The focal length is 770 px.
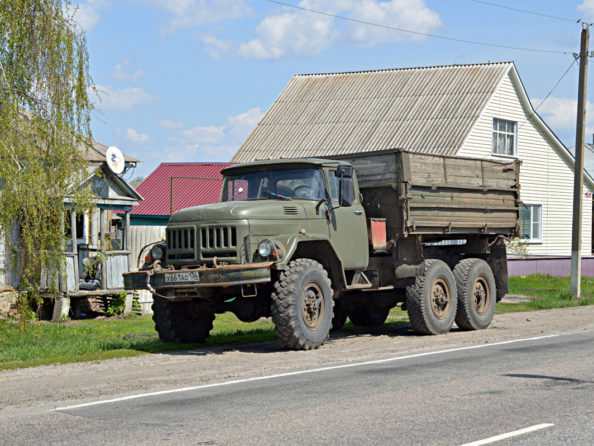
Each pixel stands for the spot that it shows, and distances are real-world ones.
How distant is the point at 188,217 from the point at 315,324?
2.50 m

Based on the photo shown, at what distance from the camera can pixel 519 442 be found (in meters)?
5.77

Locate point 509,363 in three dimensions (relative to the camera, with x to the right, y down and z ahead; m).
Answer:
(2.74, 1.80, 9.88)

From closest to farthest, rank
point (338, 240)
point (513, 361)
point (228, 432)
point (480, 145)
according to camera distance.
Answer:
1. point (228, 432)
2. point (513, 361)
3. point (338, 240)
4. point (480, 145)

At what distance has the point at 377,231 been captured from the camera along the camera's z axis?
13071 millimetres

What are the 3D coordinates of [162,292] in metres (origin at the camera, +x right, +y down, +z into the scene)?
(-2.04, 1.04, 11.56)

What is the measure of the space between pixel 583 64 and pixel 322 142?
422 inches

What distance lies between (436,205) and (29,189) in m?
6.96

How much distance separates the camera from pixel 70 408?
7.37m

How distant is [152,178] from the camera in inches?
1453

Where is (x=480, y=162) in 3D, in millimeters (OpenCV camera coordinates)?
(3581, -1172, 14966)

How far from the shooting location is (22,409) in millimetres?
7430

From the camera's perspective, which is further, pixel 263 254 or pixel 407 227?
pixel 407 227

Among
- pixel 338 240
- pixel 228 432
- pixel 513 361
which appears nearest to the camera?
pixel 228 432

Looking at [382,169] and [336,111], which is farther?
[336,111]

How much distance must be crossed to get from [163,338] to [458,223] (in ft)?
19.1

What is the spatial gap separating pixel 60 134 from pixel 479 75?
21234 mm

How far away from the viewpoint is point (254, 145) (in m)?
31.6

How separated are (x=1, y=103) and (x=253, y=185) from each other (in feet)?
12.9

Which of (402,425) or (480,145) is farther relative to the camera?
(480,145)

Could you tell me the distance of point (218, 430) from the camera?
6.30m

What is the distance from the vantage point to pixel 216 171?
36104mm

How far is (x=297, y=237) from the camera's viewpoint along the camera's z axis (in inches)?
449
